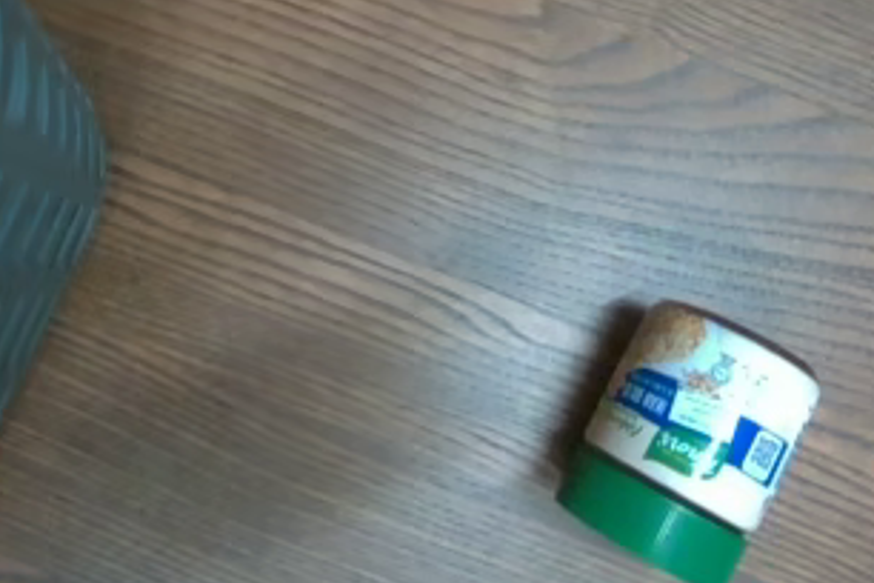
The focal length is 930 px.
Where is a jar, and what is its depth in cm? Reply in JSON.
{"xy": [709, 401], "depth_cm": 30.9}
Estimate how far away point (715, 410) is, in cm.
30.8
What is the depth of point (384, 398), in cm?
36.8
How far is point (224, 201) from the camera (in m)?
0.373
